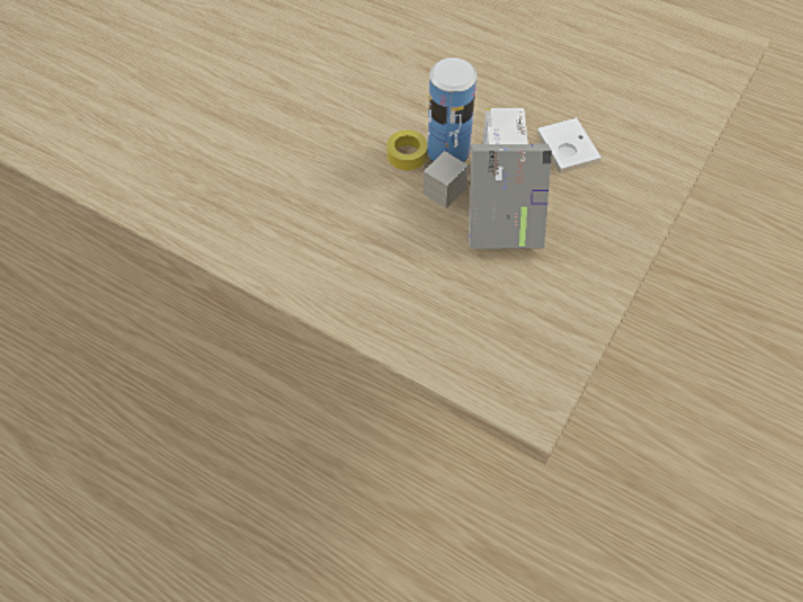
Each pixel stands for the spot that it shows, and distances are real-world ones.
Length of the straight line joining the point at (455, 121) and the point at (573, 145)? about 17.0 cm
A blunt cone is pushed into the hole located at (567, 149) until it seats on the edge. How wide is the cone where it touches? about 2.3 cm
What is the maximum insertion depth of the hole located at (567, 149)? about 0.6 cm
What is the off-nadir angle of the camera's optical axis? about 32°
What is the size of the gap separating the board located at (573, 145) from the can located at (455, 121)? about 9.1 cm
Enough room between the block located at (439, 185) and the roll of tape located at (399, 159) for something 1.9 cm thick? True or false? true
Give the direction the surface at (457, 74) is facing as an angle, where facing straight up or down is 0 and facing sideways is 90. about 0°
